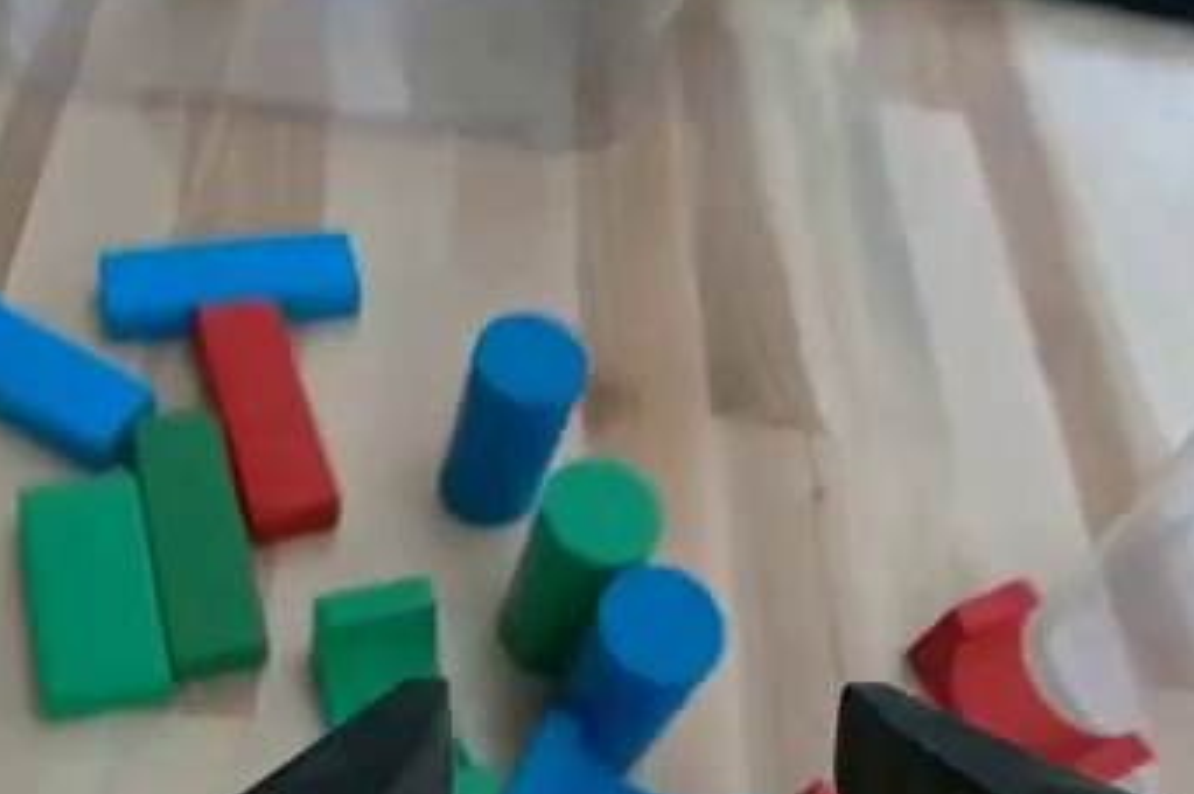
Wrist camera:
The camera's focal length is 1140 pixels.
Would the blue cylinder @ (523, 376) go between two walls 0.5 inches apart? Nope
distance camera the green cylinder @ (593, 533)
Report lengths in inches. 10 inches, roughly.
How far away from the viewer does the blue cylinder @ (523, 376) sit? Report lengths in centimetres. About 29 centimetres from the camera.
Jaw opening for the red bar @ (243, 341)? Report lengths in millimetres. About 24 millimetres across.
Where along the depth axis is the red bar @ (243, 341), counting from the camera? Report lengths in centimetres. About 33 centimetres from the camera.
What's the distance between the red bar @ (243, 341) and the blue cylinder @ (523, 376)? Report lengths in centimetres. The distance is about 9 centimetres.
